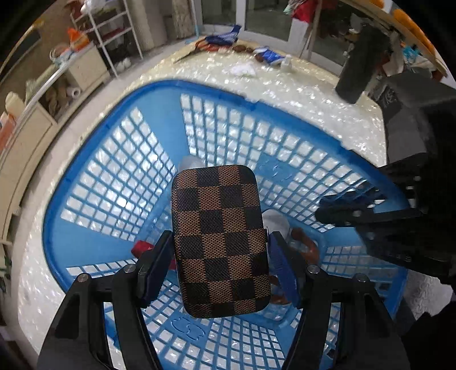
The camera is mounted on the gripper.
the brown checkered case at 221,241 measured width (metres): 0.06
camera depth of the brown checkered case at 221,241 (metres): 0.11
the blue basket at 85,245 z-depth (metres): 0.11
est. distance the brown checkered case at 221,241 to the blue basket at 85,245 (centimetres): 12
